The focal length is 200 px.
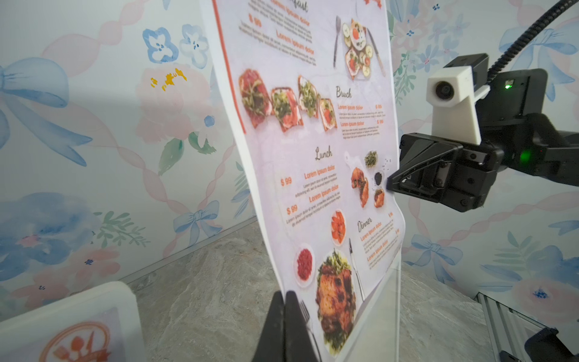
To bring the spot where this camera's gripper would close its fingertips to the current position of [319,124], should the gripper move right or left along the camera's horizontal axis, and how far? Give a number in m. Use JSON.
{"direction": "right", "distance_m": 0.022}

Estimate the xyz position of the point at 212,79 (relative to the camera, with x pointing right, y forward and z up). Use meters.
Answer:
(-0.176, 0.491, 0.238)

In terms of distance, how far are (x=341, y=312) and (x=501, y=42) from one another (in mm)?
774

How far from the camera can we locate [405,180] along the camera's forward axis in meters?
0.243

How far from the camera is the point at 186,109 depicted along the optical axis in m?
0.466

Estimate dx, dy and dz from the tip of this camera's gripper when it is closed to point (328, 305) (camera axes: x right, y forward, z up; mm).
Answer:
(26, 27, -18)

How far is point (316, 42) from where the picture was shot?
0.415 ft

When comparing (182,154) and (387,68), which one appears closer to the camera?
(387,68)

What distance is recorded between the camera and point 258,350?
2.45 inches

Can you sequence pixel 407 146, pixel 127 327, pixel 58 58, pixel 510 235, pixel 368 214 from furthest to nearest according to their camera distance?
pixel 510 235 > pixel 58 58 > pixel 407 146 > pixel 368 214 > pixel 127 327

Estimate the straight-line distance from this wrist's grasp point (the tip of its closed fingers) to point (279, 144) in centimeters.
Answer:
7.0

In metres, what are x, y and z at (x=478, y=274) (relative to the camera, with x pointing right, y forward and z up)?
(0.628, 0.653, -0.271)

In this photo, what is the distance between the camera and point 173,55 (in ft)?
1.338

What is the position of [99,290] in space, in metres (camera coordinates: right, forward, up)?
(-0.117, 0.127, -0.062)

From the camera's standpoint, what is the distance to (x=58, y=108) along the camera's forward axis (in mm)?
309

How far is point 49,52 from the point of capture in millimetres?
286

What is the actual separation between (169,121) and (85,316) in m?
0.405

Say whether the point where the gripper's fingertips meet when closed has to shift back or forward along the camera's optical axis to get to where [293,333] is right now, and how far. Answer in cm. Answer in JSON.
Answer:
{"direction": "back", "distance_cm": 2.8}

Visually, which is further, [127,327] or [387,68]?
[387,68]

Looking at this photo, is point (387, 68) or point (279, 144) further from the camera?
point (387, 68)

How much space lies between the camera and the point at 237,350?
37.9 centimetres

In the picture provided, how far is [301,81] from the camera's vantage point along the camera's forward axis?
0.118 metres

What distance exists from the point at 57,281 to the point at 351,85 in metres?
0.581

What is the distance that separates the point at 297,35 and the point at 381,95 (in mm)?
118

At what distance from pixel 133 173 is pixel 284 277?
1.507ft

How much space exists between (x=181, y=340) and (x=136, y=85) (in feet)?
1.486

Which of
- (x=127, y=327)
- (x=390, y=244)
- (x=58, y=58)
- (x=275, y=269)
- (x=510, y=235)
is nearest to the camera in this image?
(x=275, y=269)
